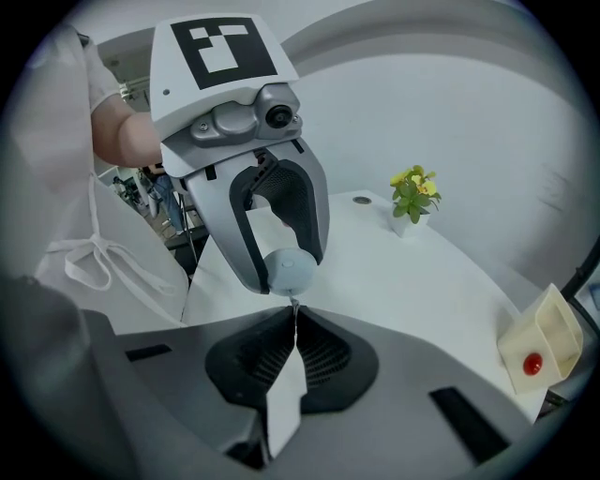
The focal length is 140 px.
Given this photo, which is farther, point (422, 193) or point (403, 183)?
point (403, 183)

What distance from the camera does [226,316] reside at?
19.0cm

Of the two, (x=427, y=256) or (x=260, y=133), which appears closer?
(x=260, y=133)

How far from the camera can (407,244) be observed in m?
0.28

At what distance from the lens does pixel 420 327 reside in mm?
144

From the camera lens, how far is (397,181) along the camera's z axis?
259 millimetres

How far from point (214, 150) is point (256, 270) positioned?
0.11 m

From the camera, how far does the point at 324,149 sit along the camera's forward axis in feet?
2.29

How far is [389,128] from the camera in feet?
1.40

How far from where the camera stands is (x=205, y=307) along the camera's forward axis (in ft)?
0.66

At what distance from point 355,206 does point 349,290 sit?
0.31 metres

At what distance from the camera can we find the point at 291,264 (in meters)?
0.13

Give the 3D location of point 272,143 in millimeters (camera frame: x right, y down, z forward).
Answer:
(-26, -83, 110)

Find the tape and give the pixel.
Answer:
(292,303)

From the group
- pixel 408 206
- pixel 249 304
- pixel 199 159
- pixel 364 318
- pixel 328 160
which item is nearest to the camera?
pixel 199 159

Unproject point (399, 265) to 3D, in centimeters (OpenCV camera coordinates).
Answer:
(18.8, 5.4, 23.6)

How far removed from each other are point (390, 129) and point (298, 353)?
736 mm

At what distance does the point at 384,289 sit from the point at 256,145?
259 millimetres
